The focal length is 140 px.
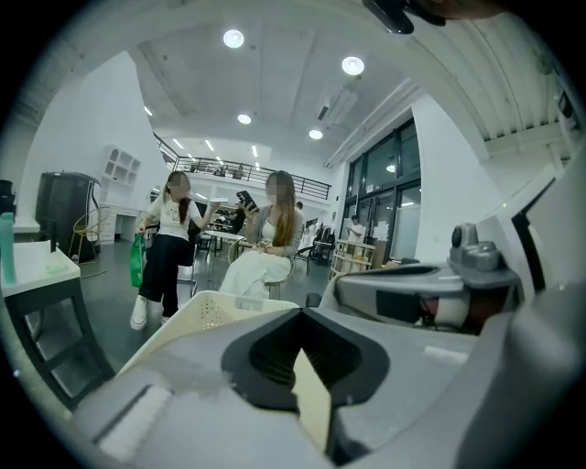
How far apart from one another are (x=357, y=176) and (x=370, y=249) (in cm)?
358.8

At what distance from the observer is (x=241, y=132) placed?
4.67 metres

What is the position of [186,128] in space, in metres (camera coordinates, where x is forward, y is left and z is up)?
(3.820, 4.549, 4.516)

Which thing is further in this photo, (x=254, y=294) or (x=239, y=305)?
(x=254, y=294)

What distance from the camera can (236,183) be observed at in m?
5.46

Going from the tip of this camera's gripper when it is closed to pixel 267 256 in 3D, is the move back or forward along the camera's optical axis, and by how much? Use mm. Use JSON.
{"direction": "forward", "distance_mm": 659}

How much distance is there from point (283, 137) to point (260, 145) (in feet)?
3.54

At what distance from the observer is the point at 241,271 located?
0.64 metres

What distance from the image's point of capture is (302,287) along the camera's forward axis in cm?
227.4

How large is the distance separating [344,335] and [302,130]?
245.54 inches

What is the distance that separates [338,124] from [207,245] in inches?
224.05

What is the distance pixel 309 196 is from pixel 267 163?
2.46 metres

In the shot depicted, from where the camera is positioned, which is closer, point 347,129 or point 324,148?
point 347,129

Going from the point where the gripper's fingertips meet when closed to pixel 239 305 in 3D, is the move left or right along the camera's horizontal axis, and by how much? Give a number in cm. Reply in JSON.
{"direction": "left", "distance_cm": 15.1}

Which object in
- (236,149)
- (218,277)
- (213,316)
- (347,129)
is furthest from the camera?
(236,149)

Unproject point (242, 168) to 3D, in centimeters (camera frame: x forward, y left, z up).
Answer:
(564.4, 252.3, 323.1)

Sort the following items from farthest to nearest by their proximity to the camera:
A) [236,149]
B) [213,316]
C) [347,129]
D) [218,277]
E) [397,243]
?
[236,149], [347,129], [397,243], [218,277], [213,316]

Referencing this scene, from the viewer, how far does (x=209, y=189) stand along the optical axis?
525.2 cm

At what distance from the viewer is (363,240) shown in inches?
147.50

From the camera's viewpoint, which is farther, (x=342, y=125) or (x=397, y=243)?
(x=342, y=125)

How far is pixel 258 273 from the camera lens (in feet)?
2.32

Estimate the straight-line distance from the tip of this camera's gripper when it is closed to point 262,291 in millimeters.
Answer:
680

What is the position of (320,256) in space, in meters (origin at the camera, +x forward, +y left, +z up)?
(4.778, -0.785, -0.635)

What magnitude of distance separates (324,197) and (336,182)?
0.88 metres

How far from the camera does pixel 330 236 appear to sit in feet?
16.59

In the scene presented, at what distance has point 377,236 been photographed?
11.039 feet

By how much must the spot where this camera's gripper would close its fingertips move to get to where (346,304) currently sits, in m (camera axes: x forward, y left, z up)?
(0.013, -0.040, -0.011)
